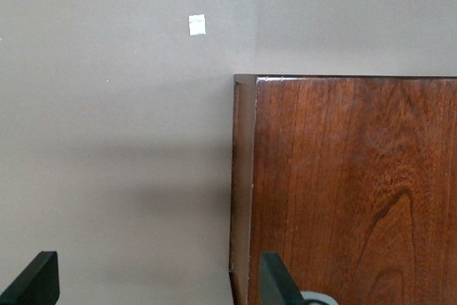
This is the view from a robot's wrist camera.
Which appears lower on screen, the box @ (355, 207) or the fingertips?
The fingertips

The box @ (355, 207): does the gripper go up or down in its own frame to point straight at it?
down

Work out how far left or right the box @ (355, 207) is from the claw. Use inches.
right by 7.5

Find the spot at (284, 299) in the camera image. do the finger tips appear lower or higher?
Higher

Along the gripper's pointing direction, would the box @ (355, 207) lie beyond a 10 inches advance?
No

